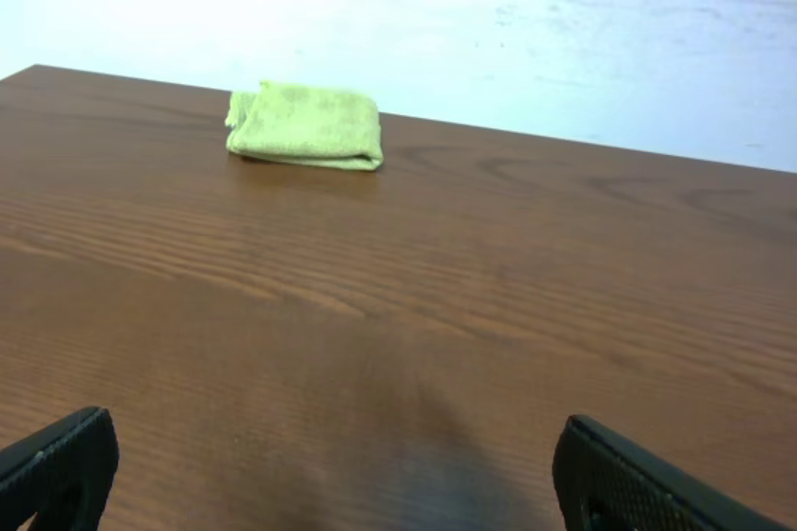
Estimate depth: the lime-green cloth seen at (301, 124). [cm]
roughly 47.3 cm
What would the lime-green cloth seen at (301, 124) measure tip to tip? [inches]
roughly 6.2 in
